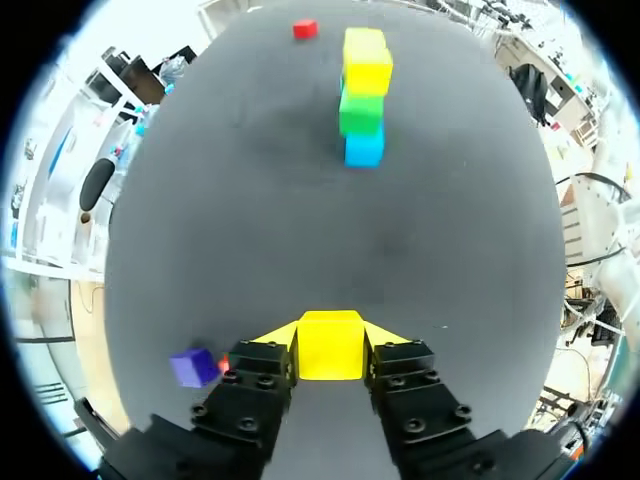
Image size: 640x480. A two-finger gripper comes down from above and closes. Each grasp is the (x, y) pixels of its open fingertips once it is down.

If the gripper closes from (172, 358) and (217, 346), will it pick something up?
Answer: Yes

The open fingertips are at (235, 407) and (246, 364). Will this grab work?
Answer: No

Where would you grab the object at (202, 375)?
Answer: [[192, 340], [205, 387]]

